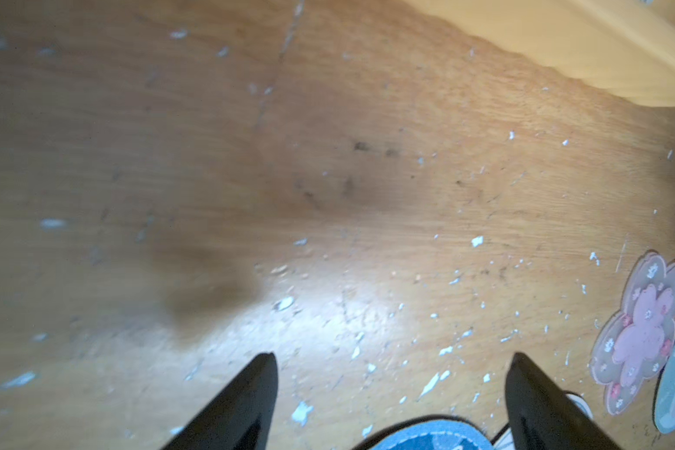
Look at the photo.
For the TCP to aim directly at the blue bunny coaster at (440, 439), the required in-plane correction is 4 cm right and 11 cm down.
Compared with the jaws, the pink blossom coaster at (633, 345) is off to the right.
